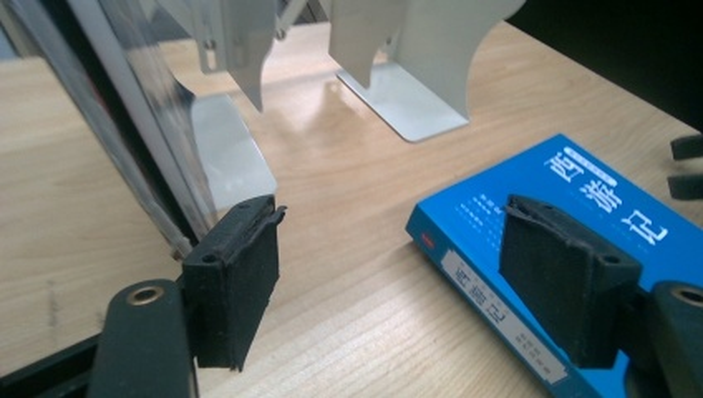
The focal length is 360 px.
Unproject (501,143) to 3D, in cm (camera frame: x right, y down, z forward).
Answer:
(15.4, -5.6, 36.6)

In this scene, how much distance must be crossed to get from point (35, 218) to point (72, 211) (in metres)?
0.020

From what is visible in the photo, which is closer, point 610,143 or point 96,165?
point 96,165

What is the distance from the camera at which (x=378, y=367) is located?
201 mm

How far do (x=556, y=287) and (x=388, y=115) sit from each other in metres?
0.305

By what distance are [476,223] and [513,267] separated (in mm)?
137

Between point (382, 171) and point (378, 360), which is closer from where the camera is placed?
point (378, 360)

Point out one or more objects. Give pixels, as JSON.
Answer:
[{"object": "blue book", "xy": [531, 194]}]

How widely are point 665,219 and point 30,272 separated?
41.1 centimetres

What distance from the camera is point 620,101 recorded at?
47.5cm

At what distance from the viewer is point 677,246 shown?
0.237 metres

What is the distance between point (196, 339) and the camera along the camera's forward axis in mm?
67

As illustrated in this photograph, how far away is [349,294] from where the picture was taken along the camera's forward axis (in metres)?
0.228

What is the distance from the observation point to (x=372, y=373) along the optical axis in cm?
19.8

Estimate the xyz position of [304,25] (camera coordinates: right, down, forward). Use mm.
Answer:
(-62, -228, 472)

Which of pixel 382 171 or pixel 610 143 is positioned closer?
pixel 382 171

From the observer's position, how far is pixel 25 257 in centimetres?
21.0

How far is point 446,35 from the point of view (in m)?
0.366
